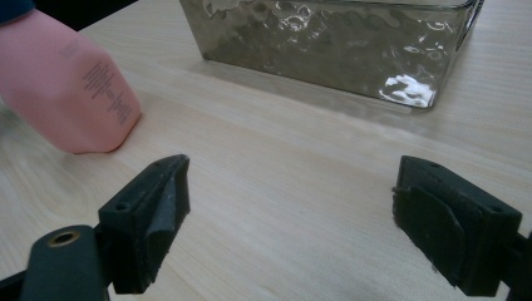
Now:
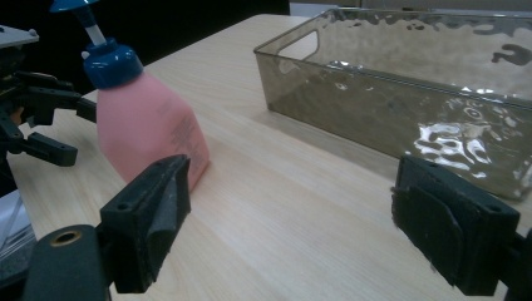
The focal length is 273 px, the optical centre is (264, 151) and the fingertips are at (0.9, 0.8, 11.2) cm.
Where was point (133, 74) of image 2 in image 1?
[19, 10]
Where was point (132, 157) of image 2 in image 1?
[40, 106]
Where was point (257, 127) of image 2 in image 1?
[192, 76]
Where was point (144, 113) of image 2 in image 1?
[44, 54]
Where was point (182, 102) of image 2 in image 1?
[94, 46]
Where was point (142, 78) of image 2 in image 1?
[34, 15]
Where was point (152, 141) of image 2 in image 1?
[60, 86]
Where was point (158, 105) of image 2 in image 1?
[61, 46]
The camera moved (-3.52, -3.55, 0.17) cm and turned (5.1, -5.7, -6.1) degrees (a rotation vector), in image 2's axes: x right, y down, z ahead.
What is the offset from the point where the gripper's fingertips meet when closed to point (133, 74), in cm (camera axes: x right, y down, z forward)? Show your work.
Same point in image 1: (19, 10)
Lens distortion: small
Corrected for the turn = (19, 10) rotated by (-5.1, 5.7, 6.1) degrees = (86, 28)
Disparity in x = 86 - 133 = -47 px
Pixels from centre = 86 - 264 = -178 px
Depth = (focal length · move right - pixels from centre · move ahead) / disparity = (273 · (-3.52) - (-178) · 0.17) / (-47) = (-960.96 - (-30.26)) / (-47) = -930.7 / (-47) = 19.8 cm
Right of the camera = (x - centre x) · depth / focal length = (133 - 264) · 19.8 / 273 = -9.5 cm
Down from the camera = (y - centre y) · depth / focal length = (74 - 151) · 19.8 / 273 = -5.6 cm
Offset = (right, down, depth) - fingertips = (-9.5, -5.6, 19.8) - (0.9, 0.8, 11.2) = (-10.4, -6.4, 8.6) cm
Would closing now pinch that exact spot? no
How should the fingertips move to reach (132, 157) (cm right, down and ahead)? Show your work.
Same point in image 1: (40, 106)
Lens distortion: small
Corrected for the turn = (40, 106) rotated by (-5.1, 5.7, 6.1) degrees = (89, 113)
Disparity in y = 113 - 157 = -44 px
Pixels from centre = 113 - 151 = -38 px
Depth = (focal length · move down - pixels from centre · move ahead) / disparity = (273 · (-3.55) - (-38) · 0.17) / (-44) = (-969.15 - (-6.46)) / (-44) = -962.69 / (-44) = 21.9 cm
Right of the camera = (x - centre x) · depth / focal length = (132 - 264) · 21.9 / 273 = -10.6 cm
Down from the camera = (y - centre y) · depth / focal length = (157 - 151) · 21.9 / 273 = 0.5 cm
Offset = (right, down, depth) - fingertips = (-10.6, 0.5, 21.9) - (0.9, 0.8, 11.2) = (-11.5, -0.3, 10.7) cm
Would closing now pinch that exact spot? no
